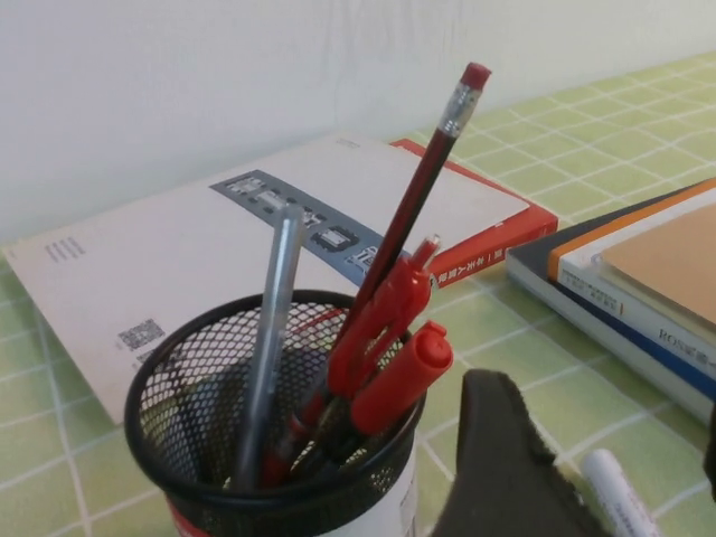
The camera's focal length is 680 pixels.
### Estimate how far from the lens pixel x=687, y=375 is. Tell me briefly.
Roughly 12.0 in from the viewpoint.

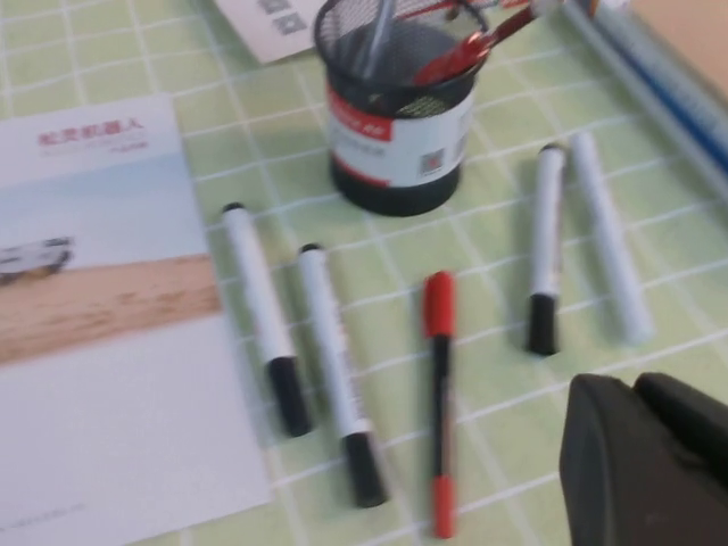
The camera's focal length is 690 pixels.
### Estimate how far from the lens pixel x=497, y=436 is. Tell me briefly.
Roughly 13.0 in from the viewpoint.

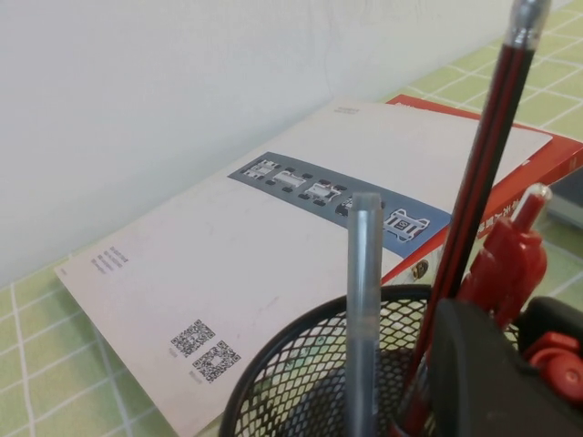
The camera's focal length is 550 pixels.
### Estimate how far from the lens pixel x=217, y=288 is. Tell me briefly.
Roughly 13.5 in from the viewpoint.

